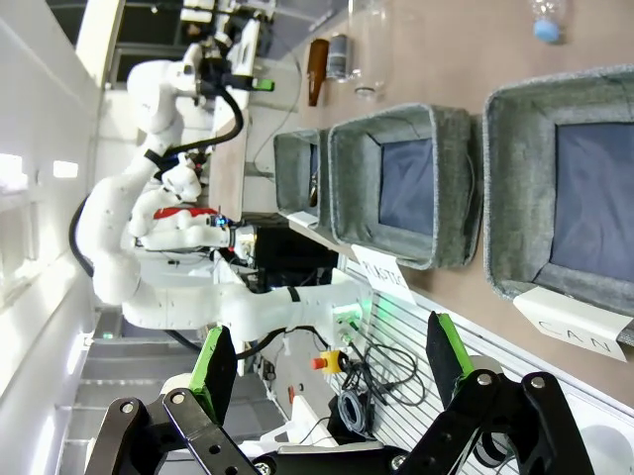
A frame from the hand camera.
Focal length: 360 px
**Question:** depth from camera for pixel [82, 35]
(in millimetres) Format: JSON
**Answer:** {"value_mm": 3431}

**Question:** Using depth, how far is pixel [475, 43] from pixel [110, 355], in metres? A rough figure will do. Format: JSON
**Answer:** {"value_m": 4.79}

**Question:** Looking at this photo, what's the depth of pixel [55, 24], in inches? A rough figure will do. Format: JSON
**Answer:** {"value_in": 91}

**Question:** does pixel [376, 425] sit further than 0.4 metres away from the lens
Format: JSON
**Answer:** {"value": true}

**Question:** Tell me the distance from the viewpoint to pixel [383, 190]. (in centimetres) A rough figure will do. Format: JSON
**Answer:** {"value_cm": 68}

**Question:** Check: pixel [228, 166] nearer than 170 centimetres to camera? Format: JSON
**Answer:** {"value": false}

